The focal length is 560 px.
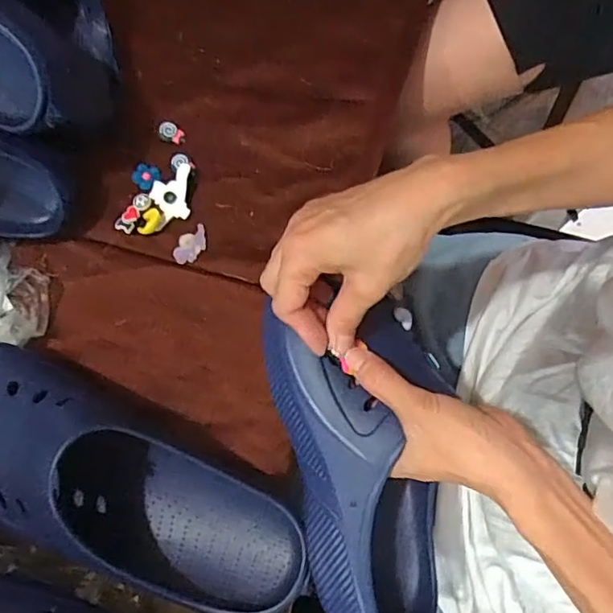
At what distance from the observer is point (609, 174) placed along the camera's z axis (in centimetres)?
34.3

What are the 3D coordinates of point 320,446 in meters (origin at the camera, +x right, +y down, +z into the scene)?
(0.009, 0.090, 0.358)

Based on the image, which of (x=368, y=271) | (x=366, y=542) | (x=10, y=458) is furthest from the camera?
(x=10, y=458)

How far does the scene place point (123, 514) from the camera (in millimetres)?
418

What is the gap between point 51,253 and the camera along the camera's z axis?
50.0cm

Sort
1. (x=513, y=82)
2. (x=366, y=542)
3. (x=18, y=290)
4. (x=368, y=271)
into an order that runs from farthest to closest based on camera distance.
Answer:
(x=513, y=82), (x=18, y=290), (x=366, y=542), (x=368, y=271)

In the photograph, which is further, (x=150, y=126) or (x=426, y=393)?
(x=150, y=126)

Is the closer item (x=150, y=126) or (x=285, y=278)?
(x=285, y=278)

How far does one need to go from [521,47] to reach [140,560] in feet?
2.09

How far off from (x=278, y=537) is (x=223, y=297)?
7.70 inches

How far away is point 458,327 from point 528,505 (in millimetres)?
280

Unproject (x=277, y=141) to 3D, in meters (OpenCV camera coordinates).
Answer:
(-0.027, -0.151, 0.511)

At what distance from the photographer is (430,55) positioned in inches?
23.00

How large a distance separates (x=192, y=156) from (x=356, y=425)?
30.1 centimetres

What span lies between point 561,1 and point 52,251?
564 mm

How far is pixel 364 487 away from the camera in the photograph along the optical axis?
13.67 inches

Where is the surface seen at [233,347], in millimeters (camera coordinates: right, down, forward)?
(-60, 34, 462)

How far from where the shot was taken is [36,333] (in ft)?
1.51

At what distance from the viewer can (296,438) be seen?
1.212ft

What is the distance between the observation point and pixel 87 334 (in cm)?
47.3

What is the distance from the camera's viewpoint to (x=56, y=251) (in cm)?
50.0

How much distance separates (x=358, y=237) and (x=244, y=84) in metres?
0.30
